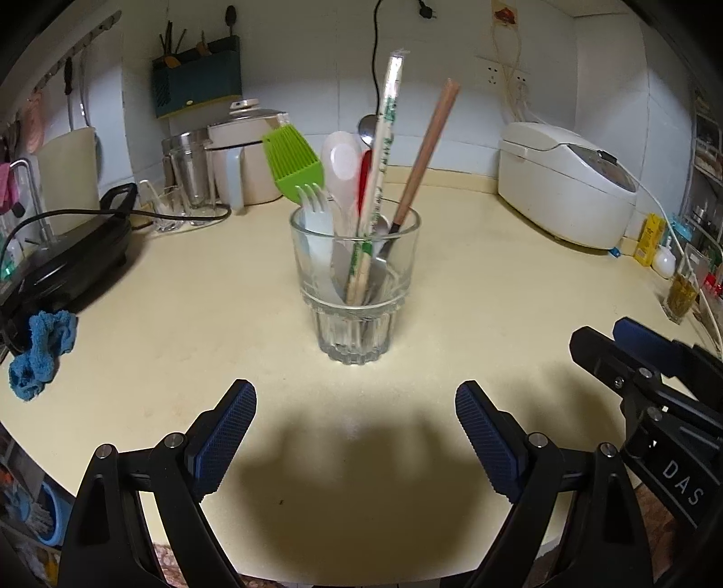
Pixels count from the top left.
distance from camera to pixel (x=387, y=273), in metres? I'd say 0.163m.
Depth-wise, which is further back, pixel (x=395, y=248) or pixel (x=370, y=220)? Pixel (x=370, y=220) is further away.
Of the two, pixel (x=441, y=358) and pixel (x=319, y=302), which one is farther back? Pixel (x=441, y=358) lies farther out.
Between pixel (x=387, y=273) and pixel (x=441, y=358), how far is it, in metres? That's roughly 0.097m.
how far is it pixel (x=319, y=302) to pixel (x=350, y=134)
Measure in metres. My estimate is 0.131m.
